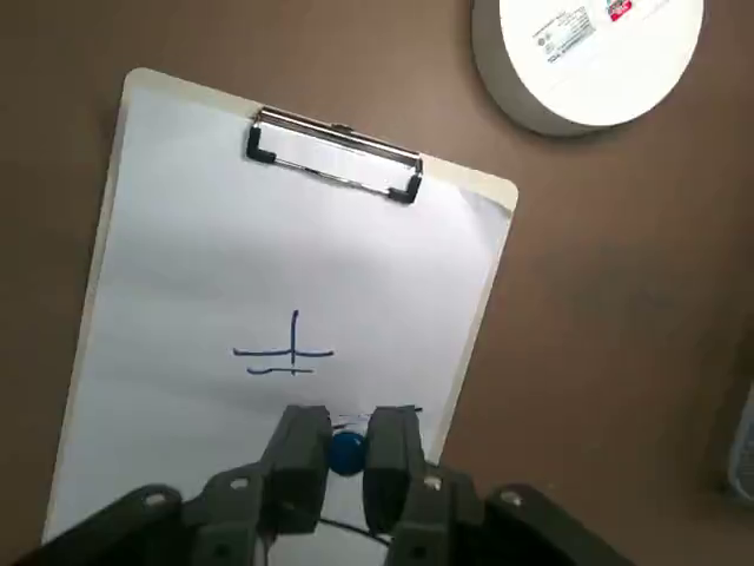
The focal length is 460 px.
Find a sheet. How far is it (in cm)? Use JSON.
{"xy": [289, 354], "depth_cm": 26.6}
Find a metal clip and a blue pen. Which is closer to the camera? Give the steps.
Metal clip: at (335, 156), depth ≈ 24.8 cm
Blue pen: at (346, 451), depth ≈ 13.2 cm
Depths: 13.2 < 24.8
Answer: blue pen
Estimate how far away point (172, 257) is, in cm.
24.4
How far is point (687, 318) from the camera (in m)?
0.315
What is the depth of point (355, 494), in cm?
29.2
